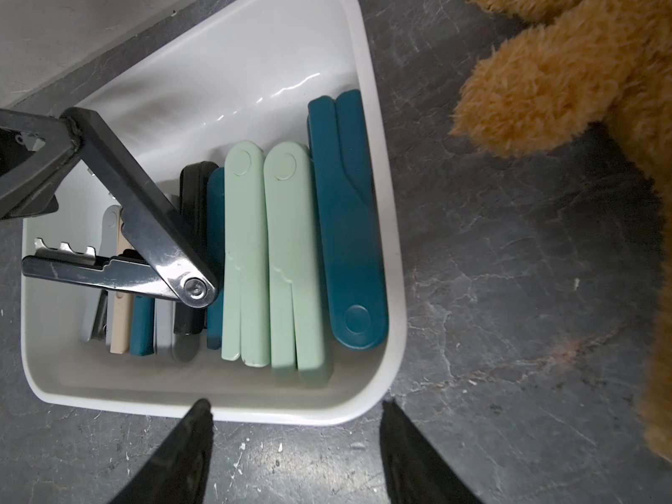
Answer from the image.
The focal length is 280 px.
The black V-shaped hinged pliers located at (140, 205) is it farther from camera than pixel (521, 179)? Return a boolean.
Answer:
false
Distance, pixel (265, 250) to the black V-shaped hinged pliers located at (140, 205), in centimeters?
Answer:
8.2 cm
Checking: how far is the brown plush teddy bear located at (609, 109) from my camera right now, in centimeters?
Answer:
15.0 cm
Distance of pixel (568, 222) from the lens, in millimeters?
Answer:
184 mm
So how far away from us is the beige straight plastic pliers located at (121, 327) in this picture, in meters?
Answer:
0.235 m
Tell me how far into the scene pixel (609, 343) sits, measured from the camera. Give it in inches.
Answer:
6.9 in
